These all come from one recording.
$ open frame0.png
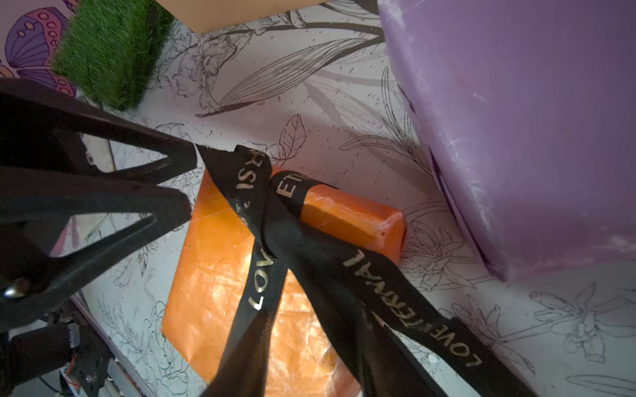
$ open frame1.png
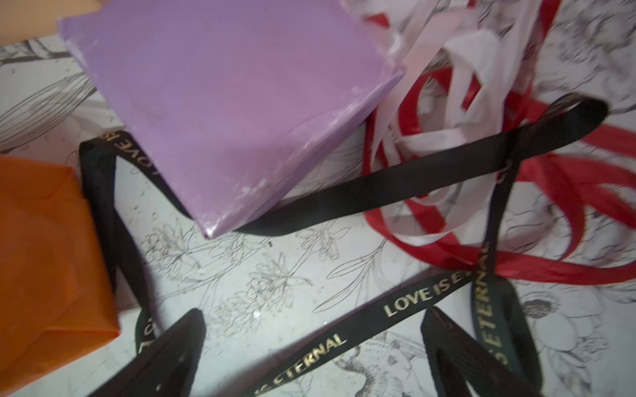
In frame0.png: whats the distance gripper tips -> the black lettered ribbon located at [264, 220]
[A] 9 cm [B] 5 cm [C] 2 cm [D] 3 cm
[B] 5 cm
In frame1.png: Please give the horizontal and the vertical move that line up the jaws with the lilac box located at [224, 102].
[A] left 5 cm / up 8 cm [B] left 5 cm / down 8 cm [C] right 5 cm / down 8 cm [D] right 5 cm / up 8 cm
[A] left 5 cm / up 8 cm
